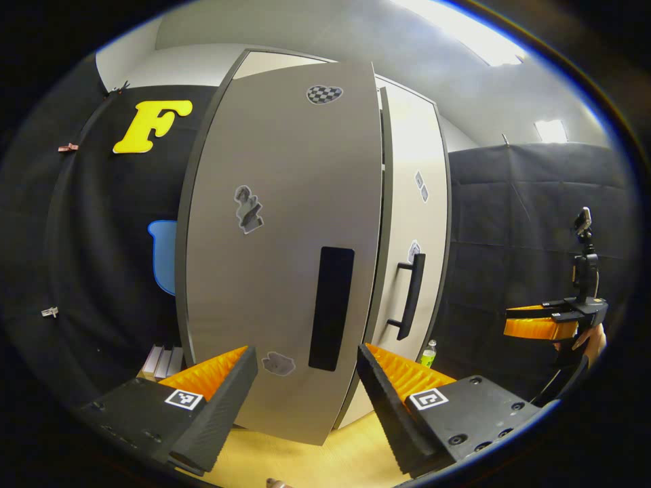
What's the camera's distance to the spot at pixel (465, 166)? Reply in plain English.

The distance from the camera to the spot at pixel (465, 166) is 108.3 cm.

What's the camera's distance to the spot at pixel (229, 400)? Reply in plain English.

The distance from the camera to the spot at pixel (229, 400) is 7.4 cm.

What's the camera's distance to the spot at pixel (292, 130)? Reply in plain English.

The distance from the camera to the spot at pixel (292, 130) is 25.5 cm.

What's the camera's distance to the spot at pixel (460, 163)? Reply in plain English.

The distance from the camera to the spot at pixel (460, 163) is 111.2 cm.

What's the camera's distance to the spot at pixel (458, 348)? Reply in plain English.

The distance from the camera to the spot at pixel (458, 348) is 97.9 cm.

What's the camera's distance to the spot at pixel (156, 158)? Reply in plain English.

The distance from the camera to the spot at pixel (156, 158) is 59.2 cm.

